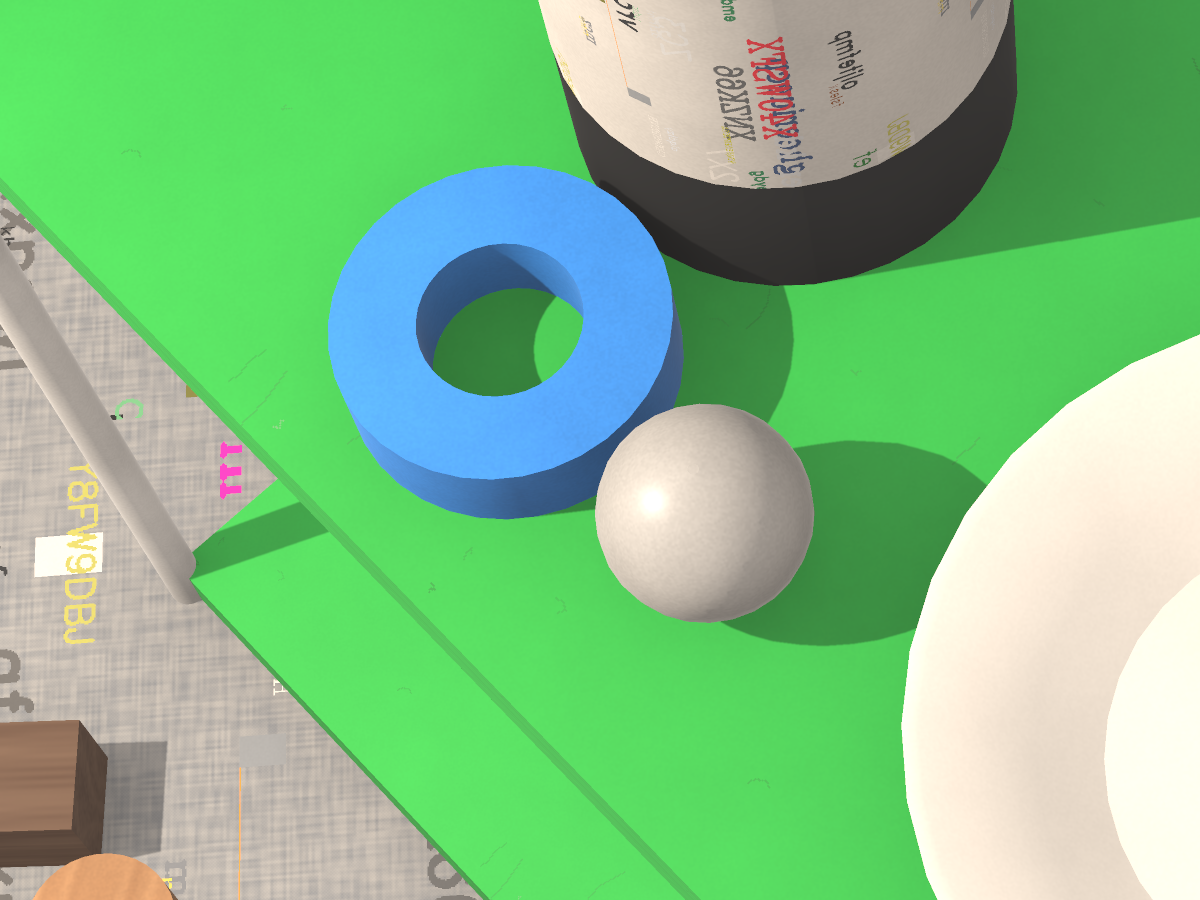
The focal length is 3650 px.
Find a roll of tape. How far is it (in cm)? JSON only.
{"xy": [473, 260], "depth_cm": 69.6}
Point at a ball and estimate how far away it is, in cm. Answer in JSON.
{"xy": [704, 513], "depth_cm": 64.4}
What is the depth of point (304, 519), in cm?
104.2
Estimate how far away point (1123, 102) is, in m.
0.709
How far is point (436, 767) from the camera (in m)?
1.006
